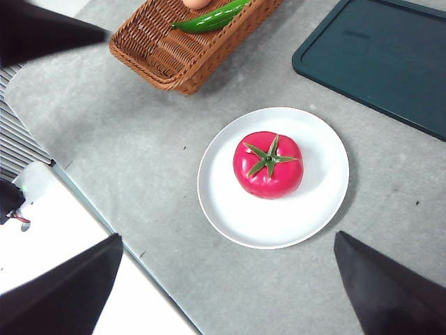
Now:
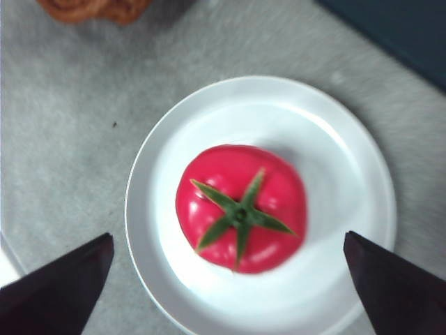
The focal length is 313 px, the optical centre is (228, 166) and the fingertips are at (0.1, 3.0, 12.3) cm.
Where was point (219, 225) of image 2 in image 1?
[258, 165]
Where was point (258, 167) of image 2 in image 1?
[275, 136]
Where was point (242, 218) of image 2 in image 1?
[269, 161]
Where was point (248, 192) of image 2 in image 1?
[271, 147]
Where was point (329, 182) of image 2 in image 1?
[315, 157]
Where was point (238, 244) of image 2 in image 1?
[269, 173]
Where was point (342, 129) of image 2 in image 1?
[318, 128]
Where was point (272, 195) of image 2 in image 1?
[283, 149]
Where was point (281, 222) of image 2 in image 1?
[288, 158]
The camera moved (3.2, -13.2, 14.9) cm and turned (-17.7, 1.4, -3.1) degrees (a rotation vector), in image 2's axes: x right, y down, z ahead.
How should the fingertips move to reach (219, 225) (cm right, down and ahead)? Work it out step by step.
In image 1: (258, 165)
Lens distortion: small
With the camera's turn undone = (258, 165) rotated by (17.7, -1.4, 3.1) degrees = (254, 67)
Parallax in y = 67 − 225 = -158 px
Pixels from centre = 67 − 166 = -99 px
Depth = (focal length × move down − pixels from centre × move ahead) ÷ parallax = (313 × (-13.2) − (-99) × 14.9) ÷ (-158) = (-4131.6 − (-1475.1)) ÷ (-158) = -2656.5 ÷ (-158) = 16.8 cm
Right of the camera = (x − centre x) × depth ÷ focal length = (219 − 228) × 16.8 ÷ 313 = -0.5 cm
Down from the camera = (y − centre y) × depth ÷ focal length = (225 − 166) × 16.8 ÷ 313 = 3.2 cm
From the fingertips = (right, down, depth) − fingertips = (-0.5, 3.2, 16.8) − (0.1, 3.0, 12.3) = (-0.6, 0.2, 4.5) cm
Between the fingers? no
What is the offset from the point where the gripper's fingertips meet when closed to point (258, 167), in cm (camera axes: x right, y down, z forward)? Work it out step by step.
In image 1: (275, 136)
Lens distortion: small
With the camera's turn undone = (275, 136) rotated by (17.7, -1.4, 3.1) degrees = (275, 35)
Parallax in y = 35 − 167 = -132 px
Pixels from centre = 35 − 166 = -131 px
Depth = (focal length × move down − pixels from centre × move ahead) ÷ parallax = (313 × (-13.2) − (-131) × 14.9) ÷ (-132) = (-4131.6 − (-1951.9)) ÷ (-132) = -2179.7 ÷ (-132) = 16.5 cm
Right of the camera = (x − centre x) × depth ÷ focal length = (258 − 228) × 16.5 ÷ 313 = 1.6 cm
Down from the camera = (y − centre y) × depth ÷ focal length = (167 − 166) × 16.5 ÷ 313 = 0.1 cm
From the fingertips = (right, down, depth) − fingertips = (1.6, 0.1, 16.5) − (0.1, 3.0, 12.3) = (1.5, -2.9, 4.2) cm
Between the fingers? no
